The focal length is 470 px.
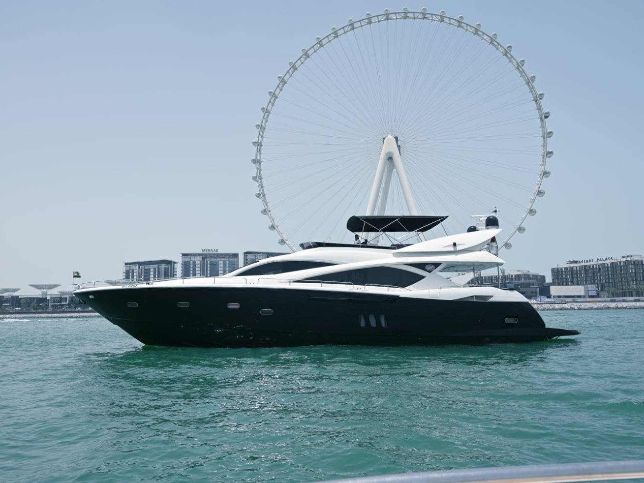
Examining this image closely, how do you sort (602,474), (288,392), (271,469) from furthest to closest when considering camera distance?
(288,392)
(271,469)
(602,474)

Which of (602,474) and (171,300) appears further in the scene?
(171,300)

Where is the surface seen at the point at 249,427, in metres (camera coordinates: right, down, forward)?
(-1.14, 2.92, 7.38)

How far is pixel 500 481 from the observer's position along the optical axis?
6.00ft

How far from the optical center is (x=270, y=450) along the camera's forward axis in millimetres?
6298

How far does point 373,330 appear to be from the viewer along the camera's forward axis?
16419mm

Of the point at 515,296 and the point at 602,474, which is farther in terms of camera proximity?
the point at 515,296

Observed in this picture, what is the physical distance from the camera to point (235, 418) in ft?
25.7

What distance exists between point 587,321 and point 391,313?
3434 cm

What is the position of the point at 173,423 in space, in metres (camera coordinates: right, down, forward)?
(-2.40, 2.95, 7.60)

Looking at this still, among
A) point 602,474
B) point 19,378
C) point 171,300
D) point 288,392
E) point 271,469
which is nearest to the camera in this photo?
point 602,474

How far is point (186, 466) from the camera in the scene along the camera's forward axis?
5814mm

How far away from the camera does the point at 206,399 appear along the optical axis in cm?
925

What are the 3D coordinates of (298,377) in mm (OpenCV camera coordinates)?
(-560, 3235, 11174)

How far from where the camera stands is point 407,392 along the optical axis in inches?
372

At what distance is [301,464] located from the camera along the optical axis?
18.9ft

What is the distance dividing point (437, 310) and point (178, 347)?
9.27 m

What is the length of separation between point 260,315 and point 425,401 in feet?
26.6

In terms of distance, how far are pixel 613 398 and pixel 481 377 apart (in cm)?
281

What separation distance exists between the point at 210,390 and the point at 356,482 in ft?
28.6

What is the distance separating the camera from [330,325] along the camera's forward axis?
53.0 feet

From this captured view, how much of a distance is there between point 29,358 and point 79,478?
1510 centimetres
